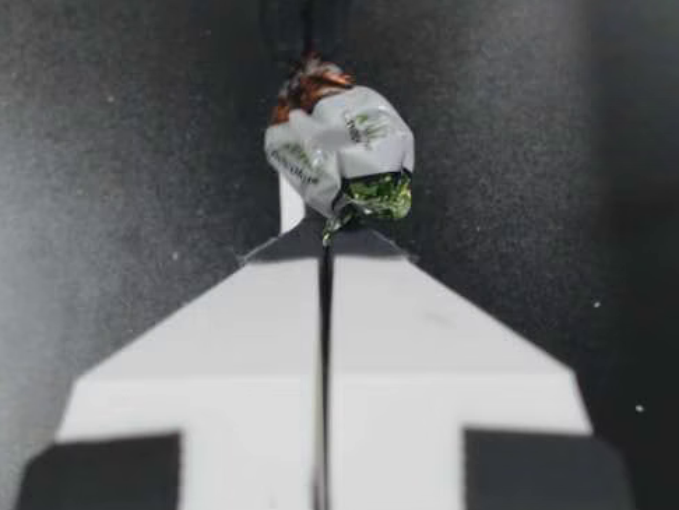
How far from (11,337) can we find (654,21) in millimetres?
294

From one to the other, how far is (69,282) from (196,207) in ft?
0.190

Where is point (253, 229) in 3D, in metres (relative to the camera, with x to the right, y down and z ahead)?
(-0.034, -0.010, 0.353)

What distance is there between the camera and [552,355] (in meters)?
0.345

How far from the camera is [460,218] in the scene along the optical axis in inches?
14.01

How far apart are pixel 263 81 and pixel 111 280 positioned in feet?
0.335

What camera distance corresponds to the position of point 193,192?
14.03 inches

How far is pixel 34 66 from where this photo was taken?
1.206ft

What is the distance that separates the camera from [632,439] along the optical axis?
338 mm

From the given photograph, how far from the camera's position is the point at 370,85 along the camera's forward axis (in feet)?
1.208

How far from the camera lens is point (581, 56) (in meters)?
0.374

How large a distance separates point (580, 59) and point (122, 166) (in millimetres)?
194

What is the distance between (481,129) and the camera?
1.196 ft

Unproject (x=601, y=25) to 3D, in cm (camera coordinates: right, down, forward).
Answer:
(11.0, -9.7, 37.8)

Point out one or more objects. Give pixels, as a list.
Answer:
- candy [340, 153]
